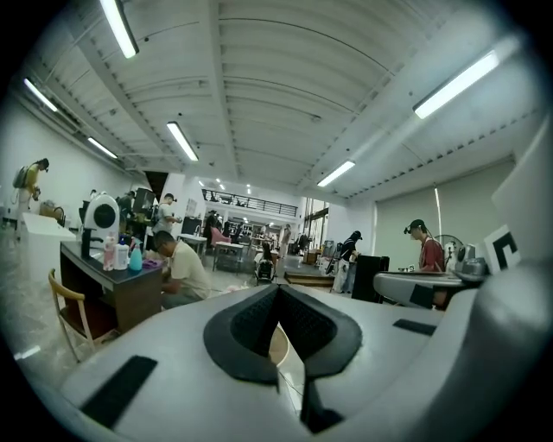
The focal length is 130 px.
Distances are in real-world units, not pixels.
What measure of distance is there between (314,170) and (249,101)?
6.451 ft

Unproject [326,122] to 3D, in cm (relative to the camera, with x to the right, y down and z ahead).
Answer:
(72.0, -139.3, 153.6)

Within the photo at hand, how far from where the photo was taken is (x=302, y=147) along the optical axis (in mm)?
2194

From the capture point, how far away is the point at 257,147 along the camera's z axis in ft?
7.81

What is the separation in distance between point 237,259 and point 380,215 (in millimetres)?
4098

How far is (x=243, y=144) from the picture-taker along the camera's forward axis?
7.656 ft

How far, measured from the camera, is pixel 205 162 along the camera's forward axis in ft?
10.25

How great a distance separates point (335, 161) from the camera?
7.754 ft

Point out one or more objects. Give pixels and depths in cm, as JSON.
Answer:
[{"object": "person", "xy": [182, 272], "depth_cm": 97.4}]

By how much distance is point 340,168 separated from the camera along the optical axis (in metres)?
2.08

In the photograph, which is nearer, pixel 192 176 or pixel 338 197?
pixel 192 176

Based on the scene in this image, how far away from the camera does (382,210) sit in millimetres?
2931

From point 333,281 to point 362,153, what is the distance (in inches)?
125.35

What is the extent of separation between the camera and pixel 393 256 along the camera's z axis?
2.43 m

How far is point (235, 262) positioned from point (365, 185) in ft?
13.52

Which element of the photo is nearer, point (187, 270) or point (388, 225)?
point (187, 270)

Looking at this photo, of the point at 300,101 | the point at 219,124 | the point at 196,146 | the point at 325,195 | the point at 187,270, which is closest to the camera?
the point at 187,270

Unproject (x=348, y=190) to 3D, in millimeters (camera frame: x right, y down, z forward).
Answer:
(2165, -856, 3520)
